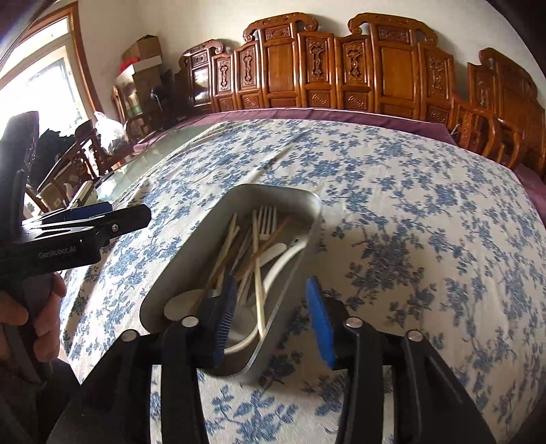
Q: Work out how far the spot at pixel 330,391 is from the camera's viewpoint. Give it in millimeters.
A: 135
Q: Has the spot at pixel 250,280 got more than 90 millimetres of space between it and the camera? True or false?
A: True.
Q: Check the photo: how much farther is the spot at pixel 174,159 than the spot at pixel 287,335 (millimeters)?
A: 360
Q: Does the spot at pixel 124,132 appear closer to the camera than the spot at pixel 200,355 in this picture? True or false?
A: False.
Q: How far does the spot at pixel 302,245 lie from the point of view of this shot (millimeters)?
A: 228
